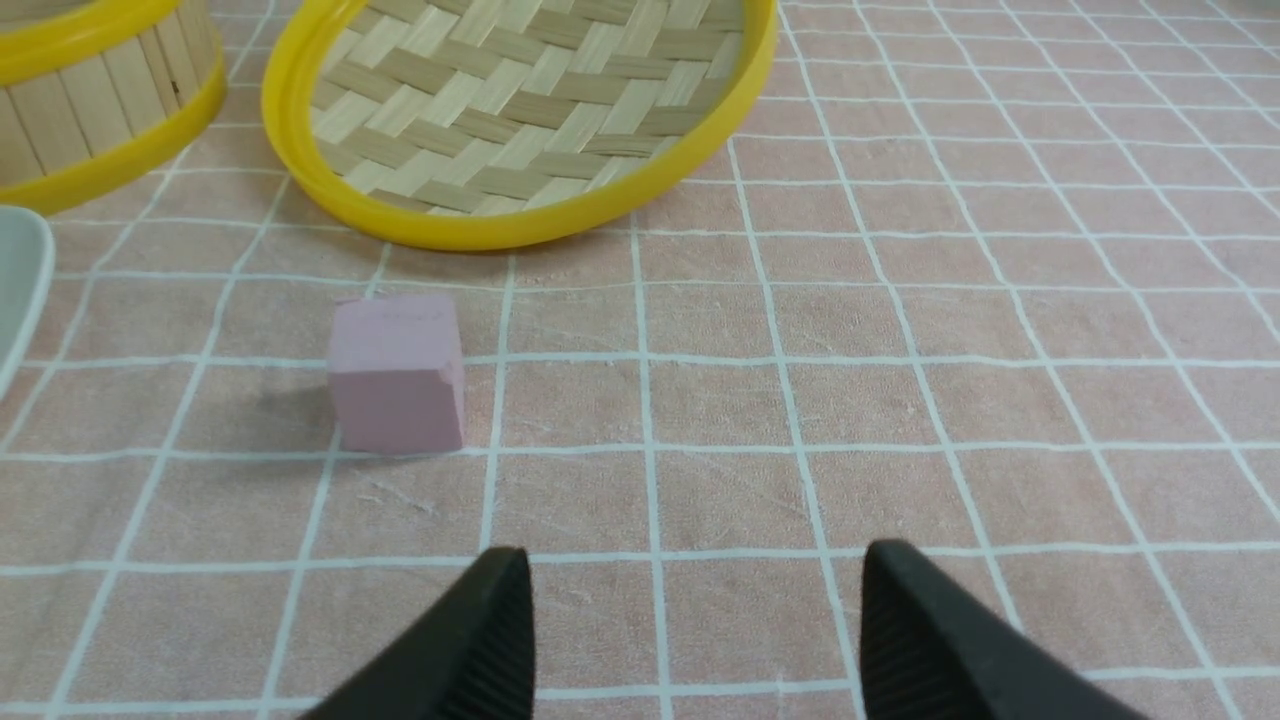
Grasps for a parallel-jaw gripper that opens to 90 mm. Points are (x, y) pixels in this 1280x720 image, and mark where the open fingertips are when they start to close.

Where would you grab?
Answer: [[308, 403], [496, 387]]

